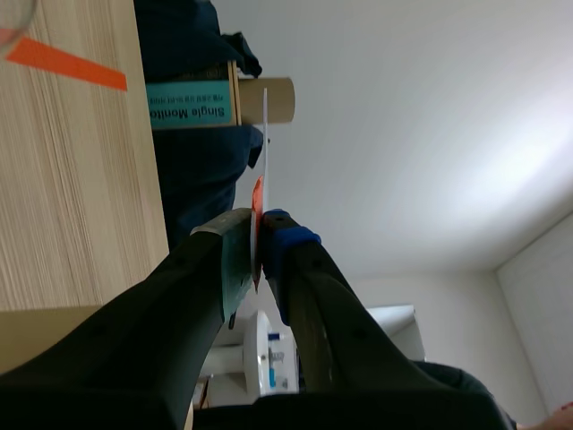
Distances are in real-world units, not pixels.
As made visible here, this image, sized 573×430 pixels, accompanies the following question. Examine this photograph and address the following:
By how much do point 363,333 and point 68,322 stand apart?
0.468 feet

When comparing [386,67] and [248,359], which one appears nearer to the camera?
[386,67]

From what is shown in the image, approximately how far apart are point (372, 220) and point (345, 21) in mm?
1096

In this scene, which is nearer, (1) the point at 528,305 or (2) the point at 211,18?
(2) the point at 211,18

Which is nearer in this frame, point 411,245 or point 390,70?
point 390,70

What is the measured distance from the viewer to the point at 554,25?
93.5cm

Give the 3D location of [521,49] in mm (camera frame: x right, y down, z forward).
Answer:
(658, -468, 992)

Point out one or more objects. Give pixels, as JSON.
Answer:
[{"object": "paddle", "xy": [266, 134]}]

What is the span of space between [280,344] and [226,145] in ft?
7.151

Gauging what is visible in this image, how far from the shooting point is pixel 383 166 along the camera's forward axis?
4.680 feet

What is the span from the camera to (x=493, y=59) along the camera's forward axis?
1016mm

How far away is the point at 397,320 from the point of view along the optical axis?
8.501 feet

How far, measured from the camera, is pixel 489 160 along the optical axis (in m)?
1.422

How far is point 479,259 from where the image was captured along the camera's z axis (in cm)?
232.0

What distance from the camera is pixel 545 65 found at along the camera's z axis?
104.3cm

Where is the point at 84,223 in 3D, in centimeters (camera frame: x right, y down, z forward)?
(-18.1, 0.9, 30.3)

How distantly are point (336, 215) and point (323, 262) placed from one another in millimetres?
1678

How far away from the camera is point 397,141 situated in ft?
4.278
